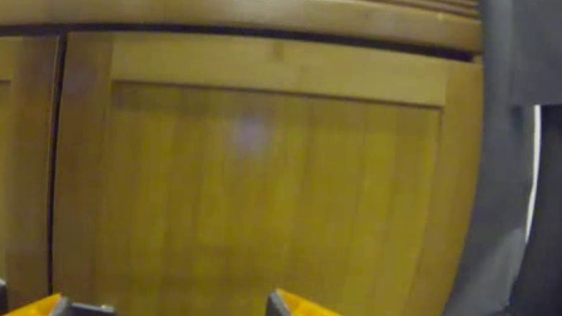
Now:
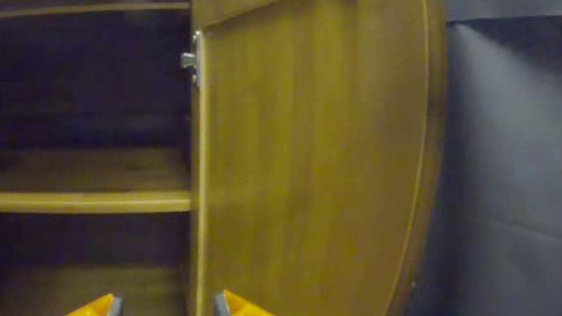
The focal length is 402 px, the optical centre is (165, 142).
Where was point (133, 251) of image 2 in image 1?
hidden
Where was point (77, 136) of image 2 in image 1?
hidden
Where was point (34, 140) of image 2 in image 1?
hidden
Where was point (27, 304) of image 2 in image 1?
hidden
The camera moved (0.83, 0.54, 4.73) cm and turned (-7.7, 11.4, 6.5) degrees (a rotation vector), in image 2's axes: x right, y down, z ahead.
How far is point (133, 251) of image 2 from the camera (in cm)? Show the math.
Match in image 1: hidden, so can't triangulate
Depth by eye ≈ 83.9 cm
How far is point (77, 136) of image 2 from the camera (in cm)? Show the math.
Match in image 1: hidden, so can't triangulate
Depth by eye ≈ 73.1 cm
